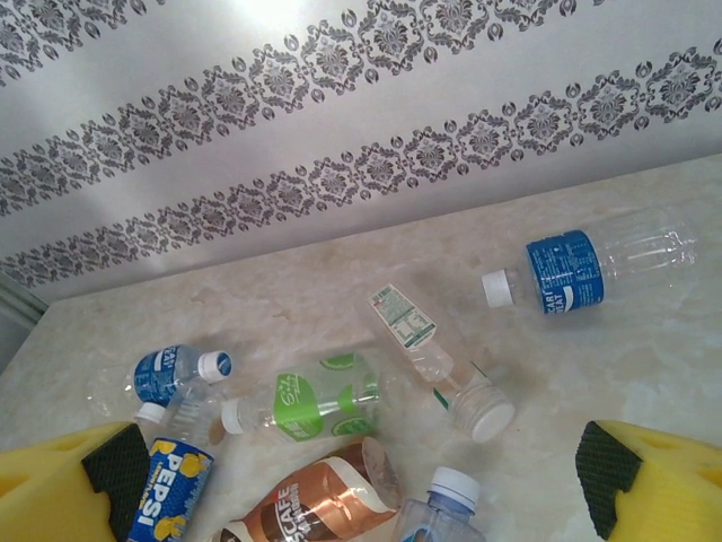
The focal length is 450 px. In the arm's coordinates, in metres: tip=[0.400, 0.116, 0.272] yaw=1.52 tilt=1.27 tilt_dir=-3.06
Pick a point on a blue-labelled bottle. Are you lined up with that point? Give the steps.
Blue-labelled bottle: pixel (575, 271)
Spot straight below the gripper: below the picture
Offset right in the picture ≈ 0.096 m
Offset up in the picture ≈ 0.202 m
Picture right, in the arm's axes = (cos(yaw), sin(yaw)) = (cos(1.52), sin(1.52)) = (0.051, 0.999)
Picture up, in the arm's axes = (-sin(yaw), cos(yaw)) = (-0.999, 0.051)
Move = offset right × picture right + offset up × picture up = 0.096 × (0.051, 0.999) + 0.202 × (-0.999, 0.051) = (-0.197, 0.106) m
New position = tip + move = (0.400, 0.116) + (-0.197, 0.106) = (0.203, 0.222) m
Length of the move = √((-0.197)² + 0.106²) = 0.224 m
Lined up (within 0.02 m)? 0.224 ≥ 0.02, so no
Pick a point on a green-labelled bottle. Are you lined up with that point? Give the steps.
Green-labelled bottle: pixel (305, 409)
Spot straight below the gripper: below the picture
Offset right in the picture ≈ -0.133 m
Offset up in the picture ≈ 0.137 m
Picture right, in the arm's axes = (cos(yaw), sin(yaw)) = (cos(1.52), sin(1.52)) = (0.051, 0.999)
Picture up, in the arm's axes = (-sin(yaw), cos(yaw)) = (-0.999, 0.051)
Move = offset right × picture right + offset up × picture up = -0.133 × (0.051, 0.999) + 0.137 × (-0.999, 0.051) = (-0.144, -0.126) m
New position = tip + move = (0.400, 0.116) + (-0.144, -0.126) = (0.256, -0.010) m
Length of the move = √((-0.144)² + (-0.126)²) = 0.191 m
Lined up (within 0.02 m)? 0.191 ≥ 0.02, so no
